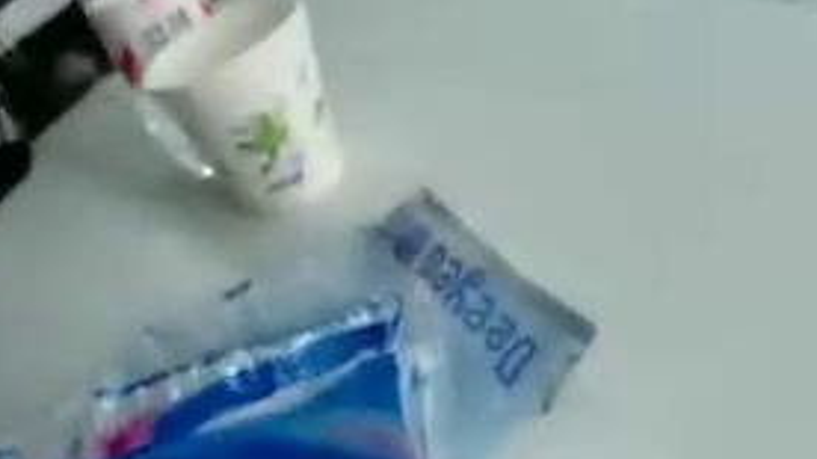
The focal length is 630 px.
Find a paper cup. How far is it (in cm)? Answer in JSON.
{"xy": [244, 87], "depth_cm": 23.0}
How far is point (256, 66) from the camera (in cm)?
22.9
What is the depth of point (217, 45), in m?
0.268
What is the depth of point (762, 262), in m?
0.193
